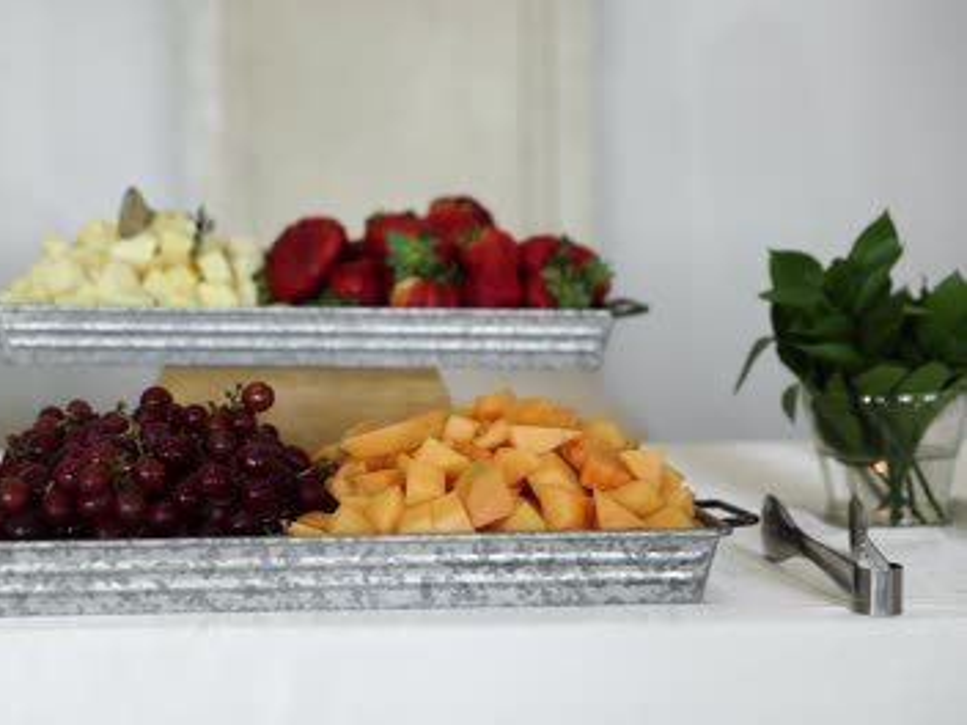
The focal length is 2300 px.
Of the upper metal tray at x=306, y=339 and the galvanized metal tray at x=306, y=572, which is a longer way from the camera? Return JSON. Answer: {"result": "upper metal tray"}
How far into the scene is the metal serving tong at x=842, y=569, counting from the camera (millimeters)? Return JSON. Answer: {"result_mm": 1418}
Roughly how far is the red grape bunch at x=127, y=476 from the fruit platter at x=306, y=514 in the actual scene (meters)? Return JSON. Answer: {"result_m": 0.124}
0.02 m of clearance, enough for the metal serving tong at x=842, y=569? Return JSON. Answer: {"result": false}
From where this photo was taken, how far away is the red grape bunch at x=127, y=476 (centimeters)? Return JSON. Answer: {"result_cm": 137.2}
